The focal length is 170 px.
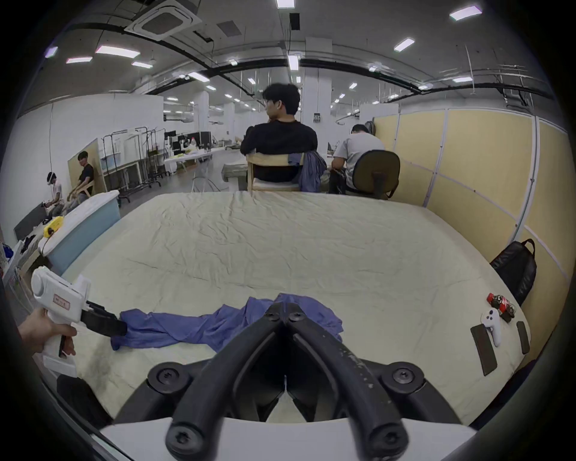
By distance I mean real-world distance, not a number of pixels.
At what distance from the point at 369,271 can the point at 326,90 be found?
670.3 centimetres

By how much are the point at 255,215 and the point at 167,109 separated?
8.022 metres

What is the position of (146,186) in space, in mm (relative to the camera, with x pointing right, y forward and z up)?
(-3438, 3083, 1069)

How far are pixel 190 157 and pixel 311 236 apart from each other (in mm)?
1336

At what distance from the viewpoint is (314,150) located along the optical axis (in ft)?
3.671

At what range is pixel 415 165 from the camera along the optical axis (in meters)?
1.458

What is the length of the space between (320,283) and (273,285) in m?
0.120

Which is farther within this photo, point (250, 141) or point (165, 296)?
point (250, 141)

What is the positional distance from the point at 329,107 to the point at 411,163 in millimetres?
5004

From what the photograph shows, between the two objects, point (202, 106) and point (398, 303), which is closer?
point (398, 303)

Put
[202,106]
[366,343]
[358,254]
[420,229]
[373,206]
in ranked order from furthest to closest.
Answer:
1. [202,106]
2. [373,206]
3. [420,229]
4. [358,254]
5. [366,343]

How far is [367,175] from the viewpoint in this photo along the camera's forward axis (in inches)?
46.28

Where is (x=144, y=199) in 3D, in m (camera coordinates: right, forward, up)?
(-2.758, 2.467, 0.613)

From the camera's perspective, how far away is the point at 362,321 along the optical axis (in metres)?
0.314

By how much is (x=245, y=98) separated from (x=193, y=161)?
12.122 feet

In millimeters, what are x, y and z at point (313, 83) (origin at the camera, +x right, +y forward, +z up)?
(886, 4518, 5241)

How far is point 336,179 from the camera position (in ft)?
5.120

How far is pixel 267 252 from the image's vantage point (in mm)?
517

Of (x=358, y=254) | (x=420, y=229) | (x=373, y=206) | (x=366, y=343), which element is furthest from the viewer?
(x=373, y=206)

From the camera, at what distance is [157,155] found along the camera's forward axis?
3796 mm

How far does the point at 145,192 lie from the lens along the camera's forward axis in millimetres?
2828

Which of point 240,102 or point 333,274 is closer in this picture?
point 333,274

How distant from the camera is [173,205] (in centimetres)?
83.0
